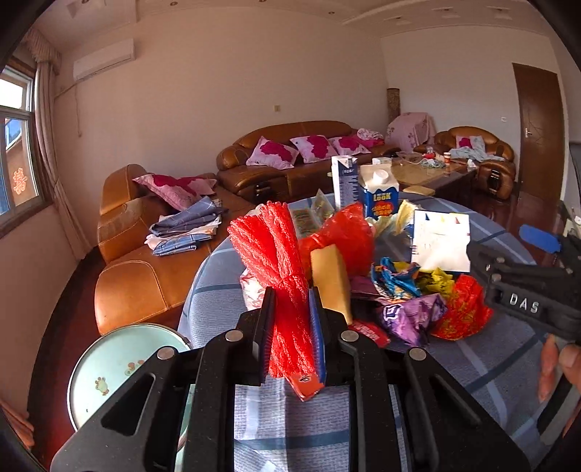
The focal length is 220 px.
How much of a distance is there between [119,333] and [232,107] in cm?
274.7

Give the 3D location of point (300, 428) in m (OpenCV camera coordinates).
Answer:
(0.007, 0.139, 0.120)

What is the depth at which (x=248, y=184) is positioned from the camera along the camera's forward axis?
1811mm

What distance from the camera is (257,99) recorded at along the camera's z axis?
2.437m

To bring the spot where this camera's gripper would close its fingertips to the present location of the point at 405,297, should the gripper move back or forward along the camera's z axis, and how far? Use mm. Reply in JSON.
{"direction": "forward", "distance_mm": 54}

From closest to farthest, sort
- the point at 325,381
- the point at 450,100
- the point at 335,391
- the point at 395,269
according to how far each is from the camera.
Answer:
the point at 325,381 → the point at 335,391 → the point at 395,269 → the point at 450,100

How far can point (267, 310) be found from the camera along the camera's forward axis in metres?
0.095

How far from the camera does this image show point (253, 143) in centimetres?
231.6

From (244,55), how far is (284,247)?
3120 millimetres

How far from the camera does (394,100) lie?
11.334ft

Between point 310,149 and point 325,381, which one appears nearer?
point 325,381

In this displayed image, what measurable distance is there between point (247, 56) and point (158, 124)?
1.413m

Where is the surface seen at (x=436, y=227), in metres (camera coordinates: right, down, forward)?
(0.158, -0.011, 0.207)

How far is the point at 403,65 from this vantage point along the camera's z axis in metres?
2.904

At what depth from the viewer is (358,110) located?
3.237 m

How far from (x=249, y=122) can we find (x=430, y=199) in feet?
8.483

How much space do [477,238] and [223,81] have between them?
2881 millimetres

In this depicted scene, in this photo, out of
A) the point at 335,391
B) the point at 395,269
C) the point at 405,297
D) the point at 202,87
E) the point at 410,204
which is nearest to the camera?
the point at 335,391

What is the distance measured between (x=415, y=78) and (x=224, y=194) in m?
3.987

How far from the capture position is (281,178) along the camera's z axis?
1931 millimetres

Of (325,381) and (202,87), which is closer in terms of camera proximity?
(325,381)

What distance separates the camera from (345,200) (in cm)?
40.1

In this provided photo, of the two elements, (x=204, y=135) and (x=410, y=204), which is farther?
(x=204, y=135)

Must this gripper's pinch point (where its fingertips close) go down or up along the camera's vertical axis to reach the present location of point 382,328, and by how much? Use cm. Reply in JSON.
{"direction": "down", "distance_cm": 4.9}

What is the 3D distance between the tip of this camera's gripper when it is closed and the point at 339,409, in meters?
0.102

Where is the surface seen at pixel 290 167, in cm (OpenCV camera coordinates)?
(-0.5, -70.3, 214.4)

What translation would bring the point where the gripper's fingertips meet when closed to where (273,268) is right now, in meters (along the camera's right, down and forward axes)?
(-0.010, -0.018, -0.006)
